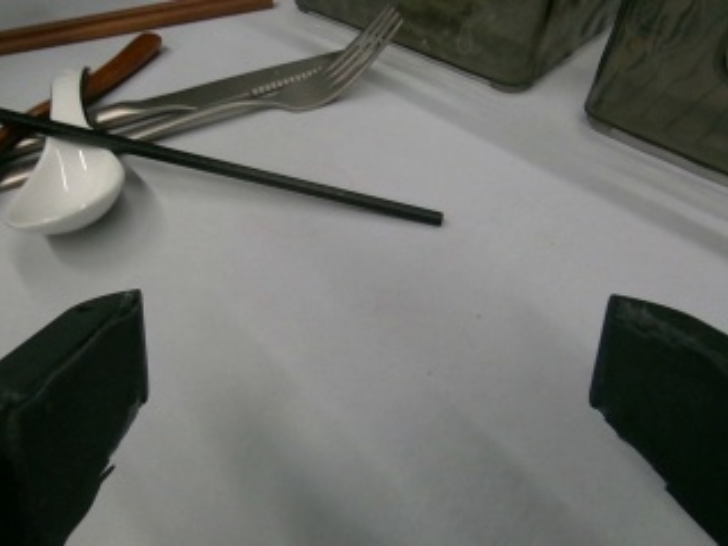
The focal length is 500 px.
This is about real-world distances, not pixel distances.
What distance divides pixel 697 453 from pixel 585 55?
0.666 ft

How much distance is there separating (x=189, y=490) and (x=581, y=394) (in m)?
0.10

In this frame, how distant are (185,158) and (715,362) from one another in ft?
0.57

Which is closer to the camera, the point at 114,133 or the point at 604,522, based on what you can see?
the point at 604,522

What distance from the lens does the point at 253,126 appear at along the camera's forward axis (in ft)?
0.69

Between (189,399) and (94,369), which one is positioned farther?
(189,399)

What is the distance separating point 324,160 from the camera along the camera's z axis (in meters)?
0.19

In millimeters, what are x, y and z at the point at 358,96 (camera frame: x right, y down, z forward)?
(-3, -78, 219)

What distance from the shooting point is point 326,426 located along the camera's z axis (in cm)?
12.8

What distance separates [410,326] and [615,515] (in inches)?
2.55

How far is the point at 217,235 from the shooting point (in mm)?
172

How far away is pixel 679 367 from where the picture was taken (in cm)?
7.3

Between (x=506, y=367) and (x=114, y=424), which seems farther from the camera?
(x=506, y=367)

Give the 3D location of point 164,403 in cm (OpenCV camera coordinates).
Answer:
(-5.6, 3.7, 13.3)

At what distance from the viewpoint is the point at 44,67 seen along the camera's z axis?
258 millimetres

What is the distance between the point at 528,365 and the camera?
0.447ft

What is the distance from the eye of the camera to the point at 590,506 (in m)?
0.12

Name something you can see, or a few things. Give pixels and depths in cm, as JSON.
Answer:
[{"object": "white spoon", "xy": [69, 171], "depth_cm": 18.2}]
